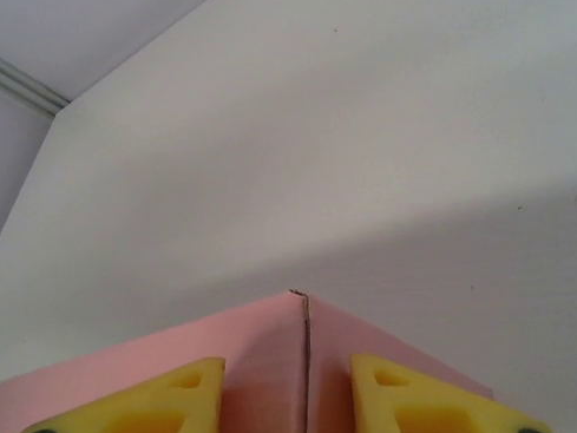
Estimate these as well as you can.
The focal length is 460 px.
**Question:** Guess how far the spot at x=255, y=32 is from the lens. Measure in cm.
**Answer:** 39.0 cm

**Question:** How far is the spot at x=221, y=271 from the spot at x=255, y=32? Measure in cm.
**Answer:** 22.2 cm

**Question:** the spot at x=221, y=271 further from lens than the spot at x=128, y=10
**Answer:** no

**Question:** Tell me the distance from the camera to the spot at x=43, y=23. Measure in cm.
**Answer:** 64.2 cm

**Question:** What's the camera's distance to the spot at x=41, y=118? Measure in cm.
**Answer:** 77.7 cm

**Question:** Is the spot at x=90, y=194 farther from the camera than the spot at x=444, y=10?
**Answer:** yes

